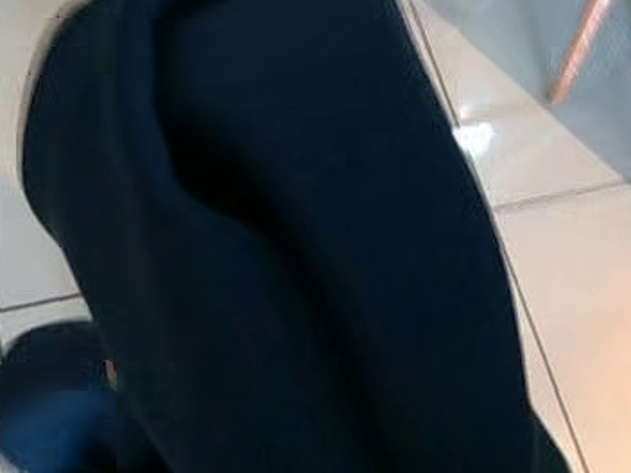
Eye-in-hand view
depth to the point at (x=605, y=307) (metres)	0.989
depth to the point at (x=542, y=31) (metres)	1.071
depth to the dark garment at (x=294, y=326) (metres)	0.068
